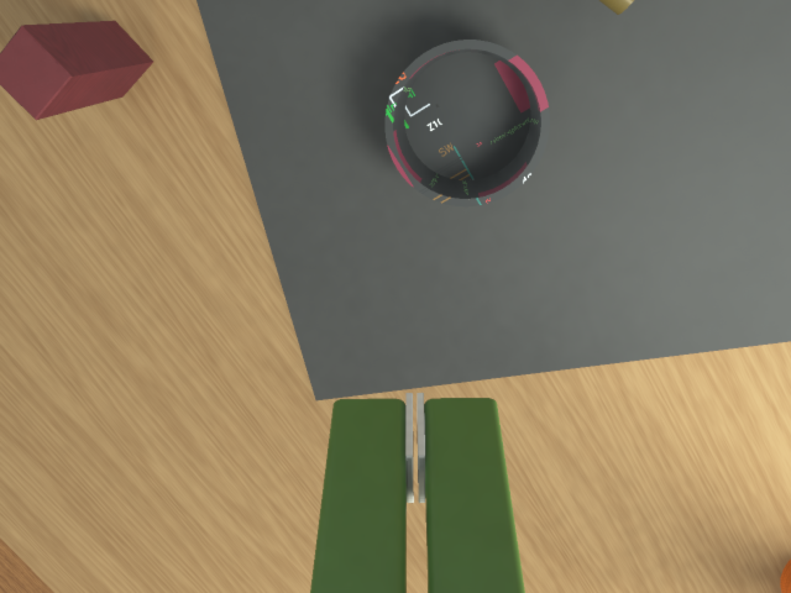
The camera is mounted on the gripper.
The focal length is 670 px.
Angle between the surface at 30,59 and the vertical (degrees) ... 90
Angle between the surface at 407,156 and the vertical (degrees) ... 7
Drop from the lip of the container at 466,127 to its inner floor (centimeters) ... 3
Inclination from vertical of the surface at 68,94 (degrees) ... 0
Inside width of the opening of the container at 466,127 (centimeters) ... 8
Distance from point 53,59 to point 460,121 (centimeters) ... 23
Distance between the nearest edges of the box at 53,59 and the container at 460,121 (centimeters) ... 16
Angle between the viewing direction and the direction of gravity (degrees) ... 25
